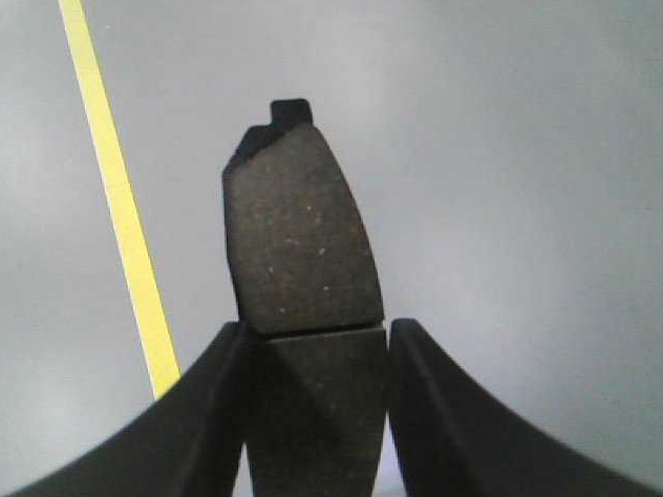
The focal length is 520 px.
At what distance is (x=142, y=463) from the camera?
0.223 ft

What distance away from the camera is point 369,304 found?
118mm

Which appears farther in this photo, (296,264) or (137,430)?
(296,264)

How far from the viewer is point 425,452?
8.9cm

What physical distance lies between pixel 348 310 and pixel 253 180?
0.123 feet

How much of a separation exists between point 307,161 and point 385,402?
0.06 meters

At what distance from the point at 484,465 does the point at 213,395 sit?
0.140ft

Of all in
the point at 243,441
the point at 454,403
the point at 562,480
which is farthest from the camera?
the point at 243,441

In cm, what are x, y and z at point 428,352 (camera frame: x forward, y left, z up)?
(10.0, -1.8, -2.0)

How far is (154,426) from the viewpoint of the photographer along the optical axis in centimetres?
7.8

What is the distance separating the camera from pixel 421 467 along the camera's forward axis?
0.09 m

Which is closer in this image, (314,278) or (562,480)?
(562,480)

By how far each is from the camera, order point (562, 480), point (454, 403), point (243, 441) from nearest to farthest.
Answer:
1. point (562, 480)
2. point (454, 403)
3. point (243, 441)

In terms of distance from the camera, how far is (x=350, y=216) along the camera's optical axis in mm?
122

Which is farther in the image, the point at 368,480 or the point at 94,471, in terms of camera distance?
the point at 368,480

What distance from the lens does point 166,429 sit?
0.251ft

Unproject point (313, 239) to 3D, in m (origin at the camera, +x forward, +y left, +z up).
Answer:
(0.119, 0.004, 0.002)

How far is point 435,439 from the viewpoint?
0.269 feet

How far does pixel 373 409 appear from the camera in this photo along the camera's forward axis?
12.2cm

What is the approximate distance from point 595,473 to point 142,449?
58 mm

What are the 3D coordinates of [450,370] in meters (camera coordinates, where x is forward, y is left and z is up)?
(0.094, -0.021, -0.022)

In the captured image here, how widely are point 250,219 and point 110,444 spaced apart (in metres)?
0.06
